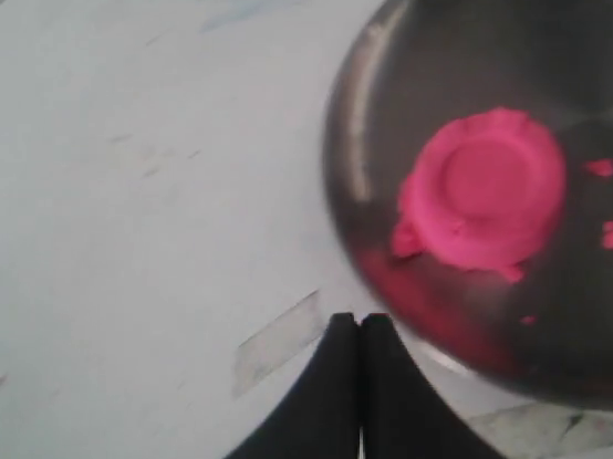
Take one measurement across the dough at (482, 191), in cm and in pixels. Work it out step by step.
True span: about 7.2 cm
Endpoints: (465, 270), (500, 109)
Span in pixels = sqrt((500 - 465)^2 + (270 - 109)^2) = 165 px
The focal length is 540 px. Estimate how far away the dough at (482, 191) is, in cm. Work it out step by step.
Distance from the camera = focal length * true span / span in pixels = 540 * 7.2 / 165 = 23.6 cm
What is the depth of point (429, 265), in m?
0.243
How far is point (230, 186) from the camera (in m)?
0.309
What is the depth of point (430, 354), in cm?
23.9
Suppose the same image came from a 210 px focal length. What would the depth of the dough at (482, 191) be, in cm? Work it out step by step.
Distance from the camera = focal length * true span / span in pixels = 210 * 7.2 / 165 = 9.2 cm
